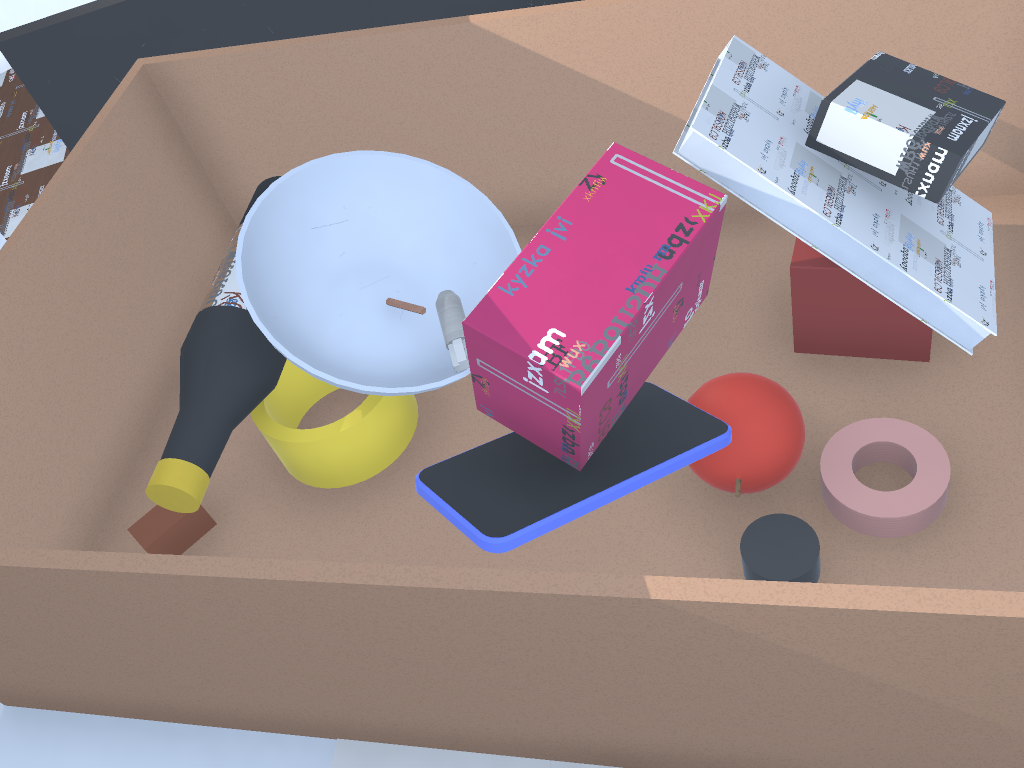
Operator: How far away does the plug at (453, 327) sit from the point where this was shot (mm)?
Robot: 549
Operator: In terms of distance to the camera, which is greater: the cylinder at (780, 550) or the box at (593, 303)?
Robot: cylinder
Operator: Which is closer to where the photo was taken from, pixel (376, 737) or pixel (641, 74)?
Robot: pixel (376, 737)
Operator: Distance from camera to the bowl at (365, 257) minus distance to pixel (496, 510): what is it (mm)?
Robot: 169
Operator: Depth check: is pixel (330, 613) in front of pixel (80, 157) from the camera's point of view? (yes/no)
Robot: yes
